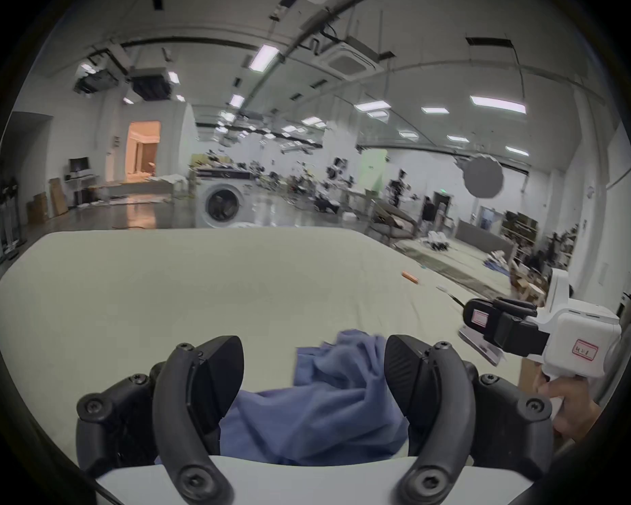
Compare the depth of the point at 443,149 and the point at 425,277. Which is farther?
The point at 443,149.

Compare the depth of the point at 401,320 and the point at 320,197. Which is farther?
The point at 320,197.

Compare the depth of the point at 254,384 and the point at 285,121. Which is farther?
The point at 285,121.

camera to the point at 265,150 distance pls
7.70 m.

